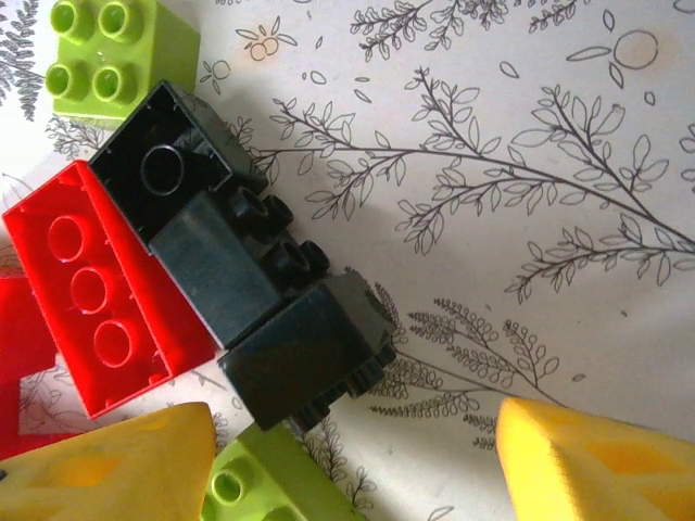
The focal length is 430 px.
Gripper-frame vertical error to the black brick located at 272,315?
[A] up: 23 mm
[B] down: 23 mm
A
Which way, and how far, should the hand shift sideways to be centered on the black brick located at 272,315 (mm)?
left: 18 mm
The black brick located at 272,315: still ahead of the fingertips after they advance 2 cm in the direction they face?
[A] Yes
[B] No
B
